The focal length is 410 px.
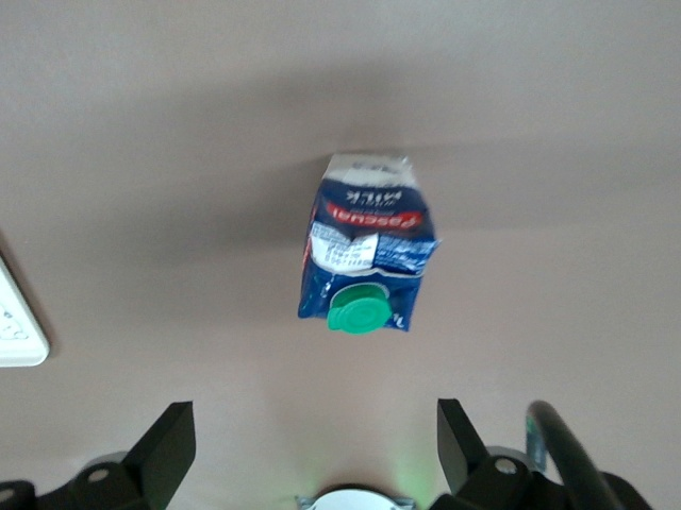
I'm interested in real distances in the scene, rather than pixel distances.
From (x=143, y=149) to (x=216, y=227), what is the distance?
0.337 feet

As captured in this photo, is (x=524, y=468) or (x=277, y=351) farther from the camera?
(x=277, y=351)

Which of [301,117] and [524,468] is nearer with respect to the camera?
[524,468]

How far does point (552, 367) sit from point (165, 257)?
1.522ft

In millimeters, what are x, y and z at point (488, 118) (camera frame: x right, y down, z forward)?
(127, -120, 356)

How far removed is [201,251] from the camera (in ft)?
1.471

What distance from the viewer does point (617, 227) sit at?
39.3 cm

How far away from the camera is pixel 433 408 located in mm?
532

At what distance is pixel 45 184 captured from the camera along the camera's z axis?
427mm

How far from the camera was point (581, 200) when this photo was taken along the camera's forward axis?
1.257 ft

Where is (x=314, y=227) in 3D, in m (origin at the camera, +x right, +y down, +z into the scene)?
(-0.015, -0.015, 0.212)

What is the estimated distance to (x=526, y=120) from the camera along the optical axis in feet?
1.162

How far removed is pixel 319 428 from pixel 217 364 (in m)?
0.168

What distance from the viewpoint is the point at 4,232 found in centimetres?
46.0

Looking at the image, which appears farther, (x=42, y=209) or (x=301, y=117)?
(x=42, y=209)

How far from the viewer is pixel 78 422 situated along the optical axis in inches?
24.10

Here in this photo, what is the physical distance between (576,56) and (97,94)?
1.370ft

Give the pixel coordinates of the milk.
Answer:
(363, 253)
